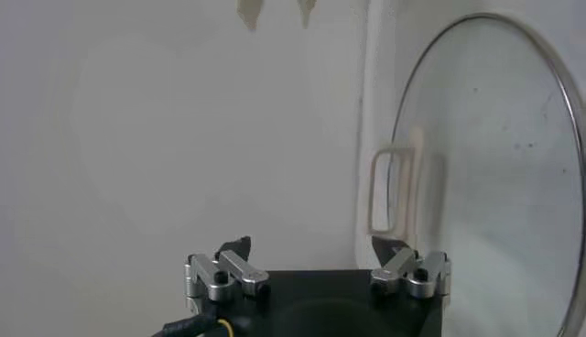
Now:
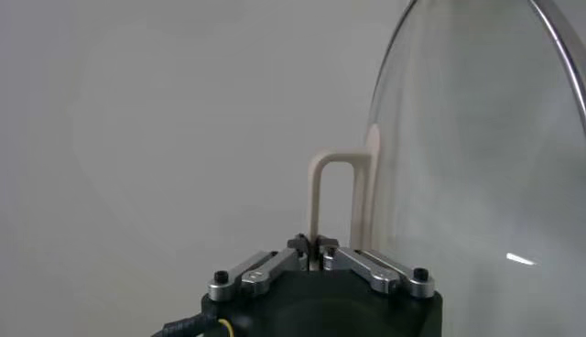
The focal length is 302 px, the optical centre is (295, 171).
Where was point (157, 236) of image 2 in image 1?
[147, 234]
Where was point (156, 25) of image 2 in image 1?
[140, 40]
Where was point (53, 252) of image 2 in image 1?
[47, 251]
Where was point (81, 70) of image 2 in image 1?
[70, 82]
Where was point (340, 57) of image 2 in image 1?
[309, 69]
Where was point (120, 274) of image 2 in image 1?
[112, 269]
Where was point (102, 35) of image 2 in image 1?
[88, 49]
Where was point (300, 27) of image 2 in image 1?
[273, 42]
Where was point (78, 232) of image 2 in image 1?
[71, 232]
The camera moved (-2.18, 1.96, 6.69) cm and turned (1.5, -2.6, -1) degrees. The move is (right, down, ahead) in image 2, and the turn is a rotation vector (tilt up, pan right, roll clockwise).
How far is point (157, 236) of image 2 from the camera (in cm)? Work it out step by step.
In image 1: (147, 234)
Lens distortion: small
Without the rotation = (147, 234) rotated by (-1.5, 2.6, 1) degrees = (162, 238)
Disparity in x = 162 - 157 = 5 px, too small to triangulate
Depth: about 63.1 cm
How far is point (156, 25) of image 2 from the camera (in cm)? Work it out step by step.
In image 1: (140, 40)
Lens distortion: small
Without the rotation = (140, 40) rotated by (-1.5, 2.6, 1) degrees = (161, 50)
Disparity in y = 50 - 25 = 25 px
Pixels from centre = 50 - 171 = -121 px
Depth = (focal length * move down - pixels from centre * move ahead) / disparity = (302 * 1.96 - (-121) * 6.69) / 25 = (591.92 - (-809.49)) / 25 = 1401.41 / 25 = 56.1 cm
